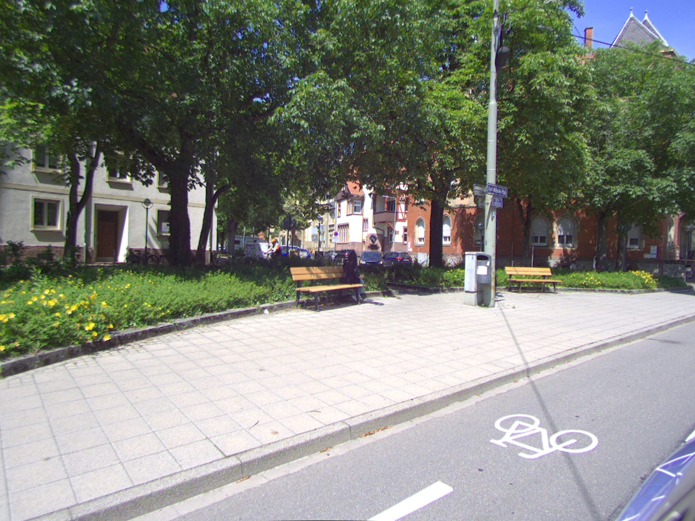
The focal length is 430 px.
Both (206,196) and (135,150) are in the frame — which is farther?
(206,196)

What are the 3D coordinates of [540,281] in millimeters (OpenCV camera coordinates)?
(7082, 761, 16356)

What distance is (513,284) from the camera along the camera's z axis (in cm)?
1585

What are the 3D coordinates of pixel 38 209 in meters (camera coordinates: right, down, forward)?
(-19.42, -3.09, 26.00)

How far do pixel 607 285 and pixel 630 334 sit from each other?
9.92m

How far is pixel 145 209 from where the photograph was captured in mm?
26252

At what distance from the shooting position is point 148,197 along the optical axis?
86.8 feet

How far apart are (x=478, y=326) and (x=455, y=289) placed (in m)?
6.11

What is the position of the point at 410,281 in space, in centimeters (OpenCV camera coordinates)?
(221, 74, 1542)

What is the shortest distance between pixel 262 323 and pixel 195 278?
2.74 metres

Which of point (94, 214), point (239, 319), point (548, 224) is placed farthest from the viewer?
point (548, 224)

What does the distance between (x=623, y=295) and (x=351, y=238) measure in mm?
46526

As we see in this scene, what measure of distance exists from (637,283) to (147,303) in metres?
18.1

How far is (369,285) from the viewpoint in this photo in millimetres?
11826

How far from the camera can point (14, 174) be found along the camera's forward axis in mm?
20951

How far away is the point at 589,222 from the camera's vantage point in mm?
35872

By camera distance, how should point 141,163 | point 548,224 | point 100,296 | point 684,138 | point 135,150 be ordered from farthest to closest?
point 548,224 → point 684,138 → point 141,163 → point 135,150 → point 100,296

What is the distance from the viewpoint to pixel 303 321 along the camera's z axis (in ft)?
24.5

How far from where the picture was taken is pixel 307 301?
9355 mm

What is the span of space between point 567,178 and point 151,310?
1506 cm

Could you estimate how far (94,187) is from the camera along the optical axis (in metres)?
24.1

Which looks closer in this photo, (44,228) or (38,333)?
(38,333)

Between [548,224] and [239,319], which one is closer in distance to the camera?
[239,319]
